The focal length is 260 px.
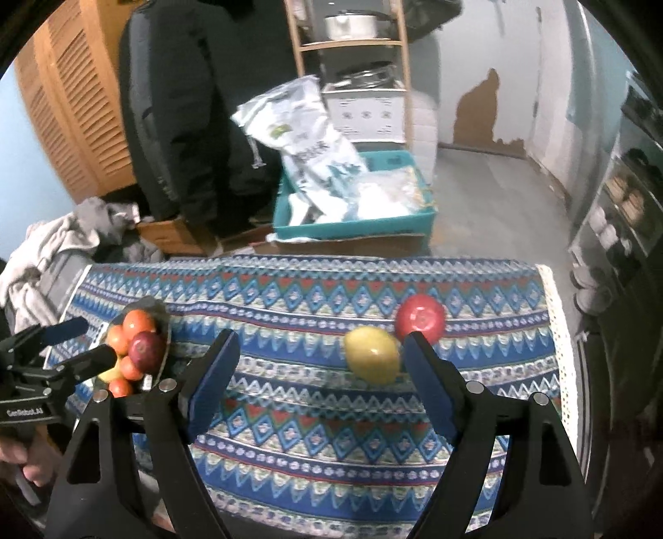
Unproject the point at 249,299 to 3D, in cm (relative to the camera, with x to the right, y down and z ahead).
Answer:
(-11.5, 5.0, 40.0)

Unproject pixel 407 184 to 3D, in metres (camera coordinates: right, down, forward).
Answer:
(0.169, -0.163, 0.459)

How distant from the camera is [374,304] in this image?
0.37m

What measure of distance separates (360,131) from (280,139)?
276 millimetres

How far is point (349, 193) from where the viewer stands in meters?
0.55

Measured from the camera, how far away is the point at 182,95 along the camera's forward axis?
0.42 metres

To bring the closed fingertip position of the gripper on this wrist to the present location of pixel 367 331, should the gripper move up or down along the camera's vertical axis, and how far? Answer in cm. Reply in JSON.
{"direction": "down", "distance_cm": 3.7}

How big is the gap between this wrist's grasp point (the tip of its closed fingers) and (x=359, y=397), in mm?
218

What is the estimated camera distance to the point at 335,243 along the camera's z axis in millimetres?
548

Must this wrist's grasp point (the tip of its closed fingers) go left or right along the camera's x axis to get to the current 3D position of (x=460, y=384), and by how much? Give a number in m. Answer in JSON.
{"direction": "right", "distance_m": 0.046}

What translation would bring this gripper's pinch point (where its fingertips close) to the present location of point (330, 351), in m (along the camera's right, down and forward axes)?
(0.013, 0.079, 0.214)

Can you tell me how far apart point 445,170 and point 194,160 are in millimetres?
1200

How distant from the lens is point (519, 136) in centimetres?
110.7

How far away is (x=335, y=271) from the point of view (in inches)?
15.58

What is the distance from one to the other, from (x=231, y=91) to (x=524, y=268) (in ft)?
2.28

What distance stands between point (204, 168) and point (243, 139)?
123 millimetres

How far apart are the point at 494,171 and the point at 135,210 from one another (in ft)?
6.13

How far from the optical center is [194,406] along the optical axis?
0.205ft

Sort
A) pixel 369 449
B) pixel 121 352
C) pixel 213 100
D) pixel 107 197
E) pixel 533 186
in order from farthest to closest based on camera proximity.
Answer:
pixel 533 186 > pixel 107 197 > pixel 213 100 > pixel 121 352 > pixel 369 449

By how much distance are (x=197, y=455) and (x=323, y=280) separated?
0.32 m

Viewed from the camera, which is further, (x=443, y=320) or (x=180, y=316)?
(x=180, y=316)

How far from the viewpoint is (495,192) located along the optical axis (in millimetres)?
1025

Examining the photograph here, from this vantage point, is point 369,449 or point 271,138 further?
point 271,138

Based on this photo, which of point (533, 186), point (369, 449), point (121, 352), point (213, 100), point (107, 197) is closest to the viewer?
point (369, 449)

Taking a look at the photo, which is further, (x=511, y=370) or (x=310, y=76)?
(x=310, y=76)

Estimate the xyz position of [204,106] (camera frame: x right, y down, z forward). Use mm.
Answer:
(-266, -372, 457)

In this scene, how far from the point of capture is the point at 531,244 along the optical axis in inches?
31.32
